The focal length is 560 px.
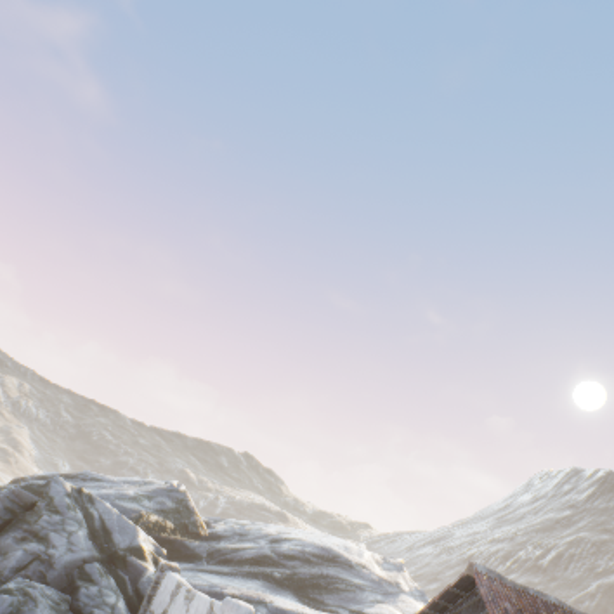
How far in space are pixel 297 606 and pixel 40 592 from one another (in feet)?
34.8

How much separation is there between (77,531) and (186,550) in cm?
774

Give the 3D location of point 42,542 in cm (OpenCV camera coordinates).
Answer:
(-959, 876, 2009)

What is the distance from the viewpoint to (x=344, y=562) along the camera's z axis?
2943 cm

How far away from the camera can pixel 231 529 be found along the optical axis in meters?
32.1

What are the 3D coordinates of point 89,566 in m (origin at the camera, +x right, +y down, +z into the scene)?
(-7.98, 9.75, 20.12)

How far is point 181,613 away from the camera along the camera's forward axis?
1604cm

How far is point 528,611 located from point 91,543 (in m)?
16.3

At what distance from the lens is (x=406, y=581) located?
30.2m

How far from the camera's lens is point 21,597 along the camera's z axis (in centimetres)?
1791

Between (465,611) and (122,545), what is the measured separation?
560 inches

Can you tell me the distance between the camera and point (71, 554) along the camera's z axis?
782 inches

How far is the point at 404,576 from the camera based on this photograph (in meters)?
30.9

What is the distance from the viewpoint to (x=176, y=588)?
17278 mm

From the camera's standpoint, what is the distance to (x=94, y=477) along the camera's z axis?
1213 inches

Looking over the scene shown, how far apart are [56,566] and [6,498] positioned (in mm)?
4526

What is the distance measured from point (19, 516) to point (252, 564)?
11383 millimetres

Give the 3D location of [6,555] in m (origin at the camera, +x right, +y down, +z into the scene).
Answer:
(-10.90, 9.25, 20.09)
